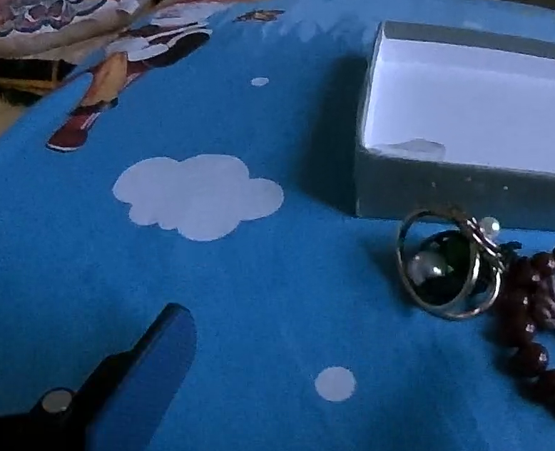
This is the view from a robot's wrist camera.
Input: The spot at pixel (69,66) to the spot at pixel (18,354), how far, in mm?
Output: 611
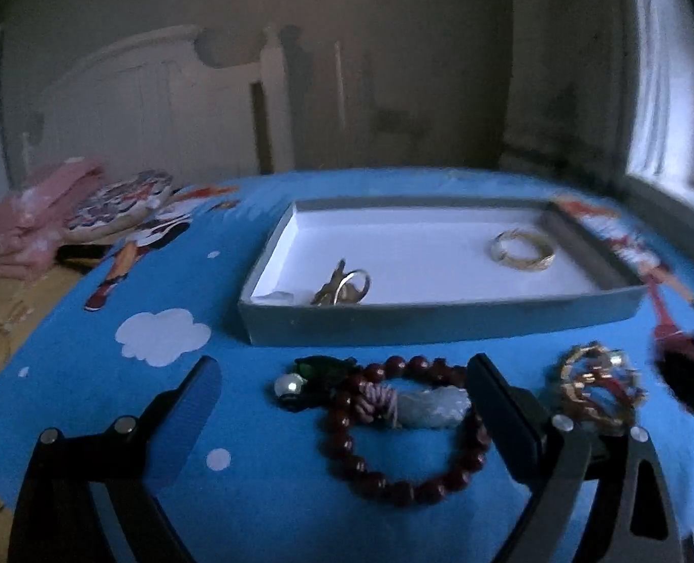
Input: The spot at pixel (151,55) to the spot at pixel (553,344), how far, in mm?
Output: 1302
